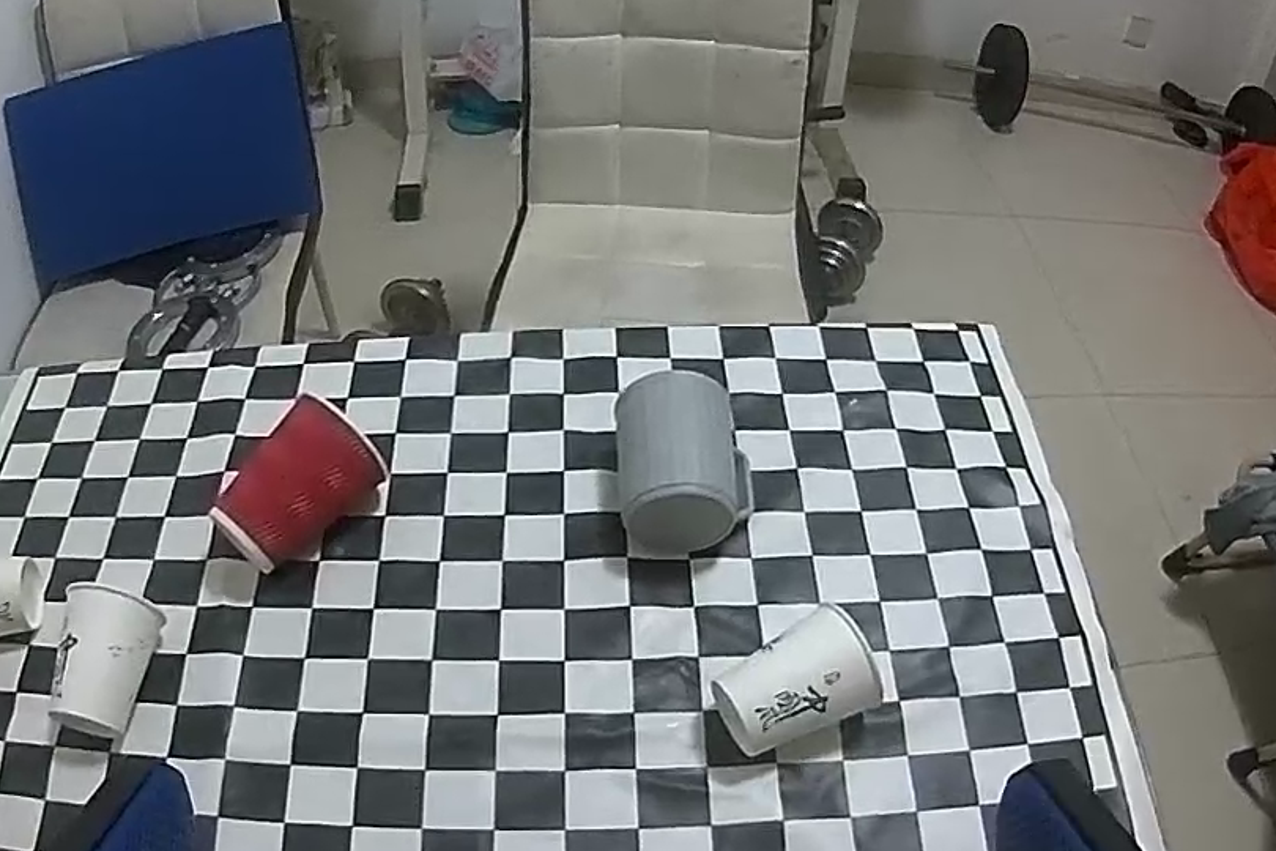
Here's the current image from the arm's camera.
Suppose this picture is shown in a mirrored, selfie-style preview. Does the grey mug appear on the right or left side of the red cup?
Left.
To crop away whatever lies beyond the red cup, on the side opposite the grey mug, which edge of the image would you trim, left or right?
Left.
